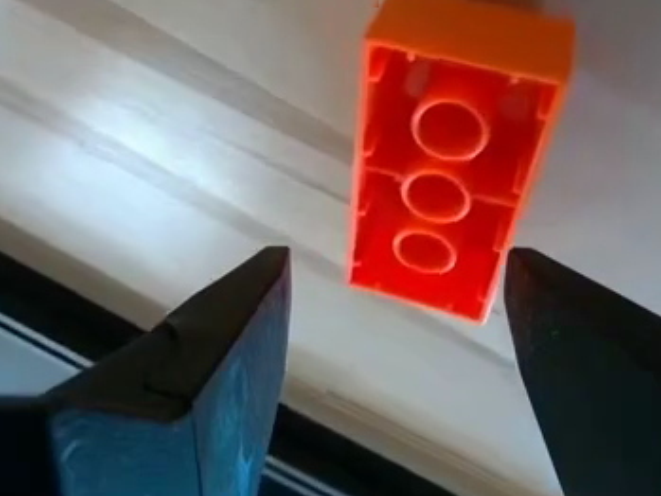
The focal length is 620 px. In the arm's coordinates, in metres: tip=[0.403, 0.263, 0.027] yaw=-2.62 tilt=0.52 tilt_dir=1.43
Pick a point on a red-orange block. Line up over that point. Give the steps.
Red-orange block: at (468, 59)
Where the gripper would land: (423, 240)
Gap right in the picture ≈ 0.004 m
Gap up in the picture ≈ 0.041 m
Picture right, in the arm's axes = (cos(yaw), sin(yaw)) = (cos(-2.62), sin(-2.62)) = (-0.867, -0.498)
Picture up, in the arm's axes = (-sin(yaw), cos(yaw)) = (0.498, -0.867)
Move = gap right * picture right + gap up * picture up = 0.004 * (-0.867, -0.498) + 0.041 * (0.498, -0.867) = (0.017, -0.038) m
New position = tip + move = (0.403, 0.263) + (0.017, -0.038) = (0.420, 0.225) m
Distance to move = sqrt(0.017^2 + (-0.038)^2) = 0.042 m
Lined up before moving (within 0.02 m)? 0.042 >= 0.02, so no
